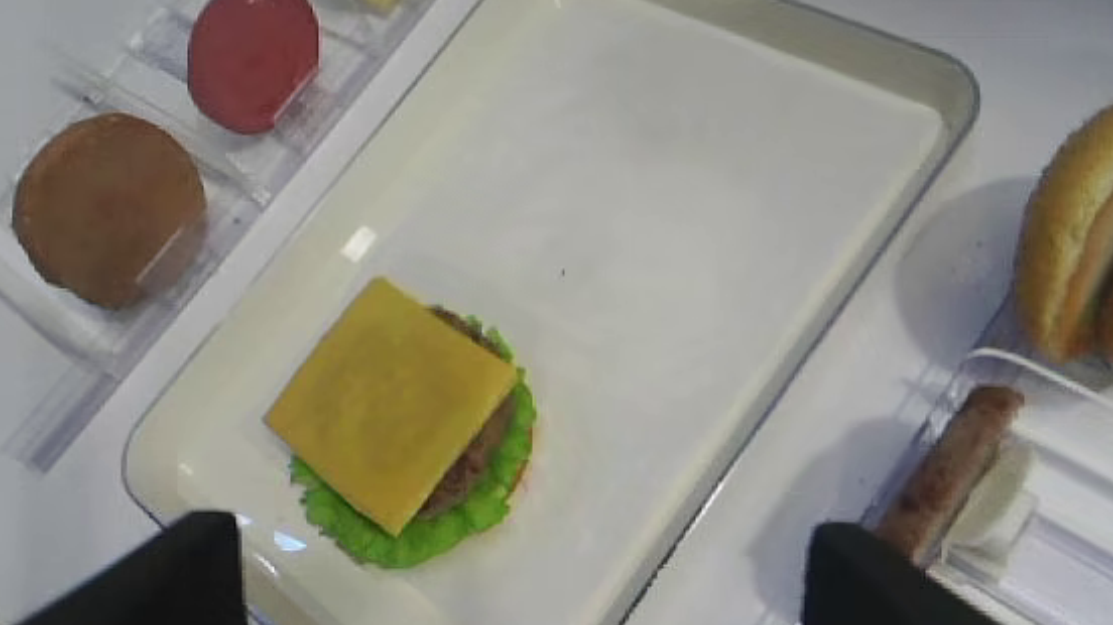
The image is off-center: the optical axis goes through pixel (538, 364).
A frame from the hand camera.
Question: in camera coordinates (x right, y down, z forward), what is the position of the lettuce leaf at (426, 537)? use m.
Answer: (-0.046, 0.071, 0.406)

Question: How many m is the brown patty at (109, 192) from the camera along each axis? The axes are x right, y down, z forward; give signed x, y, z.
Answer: (-0.209, -0.084, 0.484)

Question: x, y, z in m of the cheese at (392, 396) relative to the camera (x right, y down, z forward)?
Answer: (-0.061, 0.013, 0.413)

